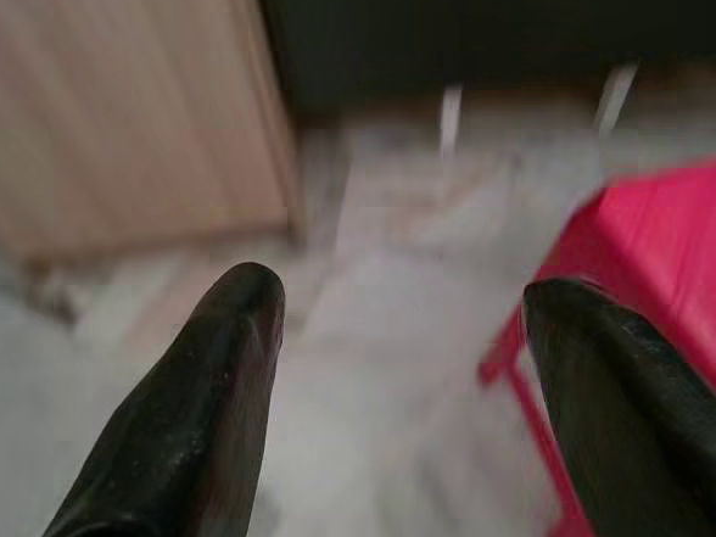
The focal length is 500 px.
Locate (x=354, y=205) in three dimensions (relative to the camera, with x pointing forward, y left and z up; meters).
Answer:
(1.096, 0.007, 0.140)

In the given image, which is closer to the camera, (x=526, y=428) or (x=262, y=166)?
(x=526, y=428)

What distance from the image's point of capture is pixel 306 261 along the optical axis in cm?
100.7

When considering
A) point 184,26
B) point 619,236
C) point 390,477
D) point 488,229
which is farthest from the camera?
point 488,229

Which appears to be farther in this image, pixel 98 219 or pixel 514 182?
pixel 514 182

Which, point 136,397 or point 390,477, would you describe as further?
point 390,477

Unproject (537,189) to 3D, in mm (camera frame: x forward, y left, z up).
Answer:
(1078, -396, 174)

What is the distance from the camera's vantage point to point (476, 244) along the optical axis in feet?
3.264

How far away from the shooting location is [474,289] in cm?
92.9

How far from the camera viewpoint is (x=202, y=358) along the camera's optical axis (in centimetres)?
6.8

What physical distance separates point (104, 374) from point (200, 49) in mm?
578

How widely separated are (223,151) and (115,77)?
18.8 centimetres

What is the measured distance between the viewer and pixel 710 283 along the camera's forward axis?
0.405 meters

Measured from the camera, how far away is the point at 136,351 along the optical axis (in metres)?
0.906

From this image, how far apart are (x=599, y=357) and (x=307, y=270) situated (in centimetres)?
92.8

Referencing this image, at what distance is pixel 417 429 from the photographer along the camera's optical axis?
79.0cm

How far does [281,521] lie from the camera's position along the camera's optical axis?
0.719 meters

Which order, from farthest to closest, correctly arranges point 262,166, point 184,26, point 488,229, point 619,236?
point 488,229 → point 262,166 → point 184,26 → point 619,236

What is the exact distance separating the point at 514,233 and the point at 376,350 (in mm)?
382

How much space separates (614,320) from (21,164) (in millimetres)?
958

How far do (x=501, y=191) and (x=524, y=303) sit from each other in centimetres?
103.3

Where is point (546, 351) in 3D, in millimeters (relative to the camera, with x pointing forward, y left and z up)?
(93, -36, -16)

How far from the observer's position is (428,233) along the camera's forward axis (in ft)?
3.365
